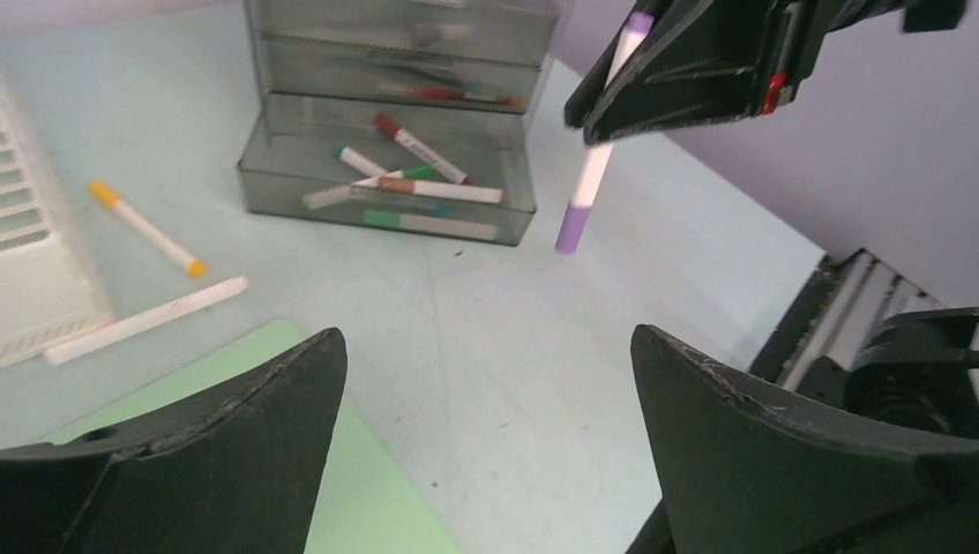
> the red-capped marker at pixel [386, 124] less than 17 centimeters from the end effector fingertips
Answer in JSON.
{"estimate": false}
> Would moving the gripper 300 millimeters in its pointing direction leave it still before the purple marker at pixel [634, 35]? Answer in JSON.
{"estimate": false}
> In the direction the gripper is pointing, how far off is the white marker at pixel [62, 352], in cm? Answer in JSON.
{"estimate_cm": 8.0}
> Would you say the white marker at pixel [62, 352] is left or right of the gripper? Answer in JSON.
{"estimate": "left"}
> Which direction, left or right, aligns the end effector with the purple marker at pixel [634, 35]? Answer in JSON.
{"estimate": "right"}
